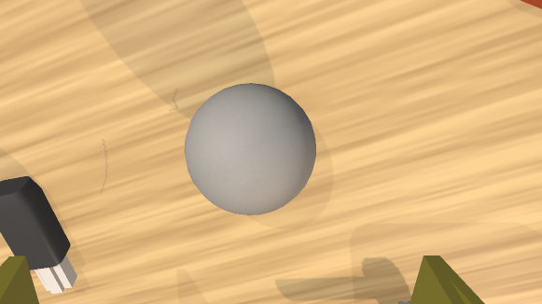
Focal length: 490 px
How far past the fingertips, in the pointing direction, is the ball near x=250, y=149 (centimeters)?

2.8 centimeters

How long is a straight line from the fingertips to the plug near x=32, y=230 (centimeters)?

9.6 centimeters

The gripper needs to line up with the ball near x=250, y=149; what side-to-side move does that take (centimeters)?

Right 0.7 centimeters

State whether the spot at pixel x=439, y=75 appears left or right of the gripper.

Right

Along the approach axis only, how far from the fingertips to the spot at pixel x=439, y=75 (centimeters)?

6.1 centimeters

